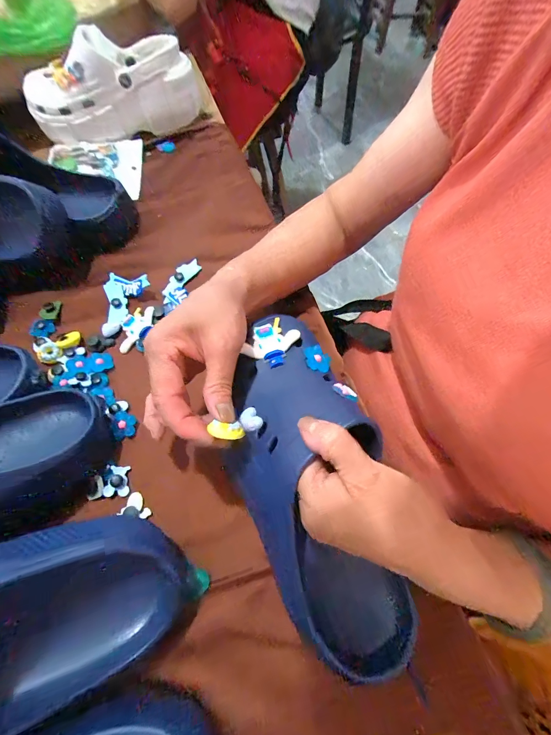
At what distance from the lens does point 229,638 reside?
238 millimetres

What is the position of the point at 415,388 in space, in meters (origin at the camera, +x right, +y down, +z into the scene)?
(0.124, 0.018, 0.286)

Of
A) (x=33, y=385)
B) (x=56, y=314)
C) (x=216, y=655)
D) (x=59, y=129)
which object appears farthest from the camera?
(x=59, y=129)

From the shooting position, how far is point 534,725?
1.669 feet

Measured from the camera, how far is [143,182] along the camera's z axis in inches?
20.36

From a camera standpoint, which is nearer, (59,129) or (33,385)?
(33,385)

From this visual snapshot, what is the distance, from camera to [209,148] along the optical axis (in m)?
0.504

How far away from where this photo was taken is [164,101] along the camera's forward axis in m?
0.485

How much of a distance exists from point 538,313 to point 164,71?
560 mm

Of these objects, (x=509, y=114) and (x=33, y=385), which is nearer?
(x=509, y=114)

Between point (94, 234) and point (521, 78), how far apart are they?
41.5cm

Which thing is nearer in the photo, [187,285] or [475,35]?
[475,35]

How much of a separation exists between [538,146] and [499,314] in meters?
0.091

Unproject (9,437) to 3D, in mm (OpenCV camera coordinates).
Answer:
(-227, 60, 277)

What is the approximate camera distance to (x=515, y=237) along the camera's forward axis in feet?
0.639

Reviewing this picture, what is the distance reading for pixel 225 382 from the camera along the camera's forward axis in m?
0.220

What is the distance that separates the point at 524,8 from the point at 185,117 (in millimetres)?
500

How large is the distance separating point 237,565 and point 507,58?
37.8 centimetres

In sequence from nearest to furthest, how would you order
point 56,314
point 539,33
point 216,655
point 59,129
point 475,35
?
point 539,33 → point 475,35 → point 216,655 → point 56,314 → point 59,129

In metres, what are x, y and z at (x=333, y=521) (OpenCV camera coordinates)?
(0.033, 0.088, 0.186)

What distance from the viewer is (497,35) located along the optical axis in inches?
7.28

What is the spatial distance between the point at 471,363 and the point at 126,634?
0.966ft

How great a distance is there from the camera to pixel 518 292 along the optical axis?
0.195 meters
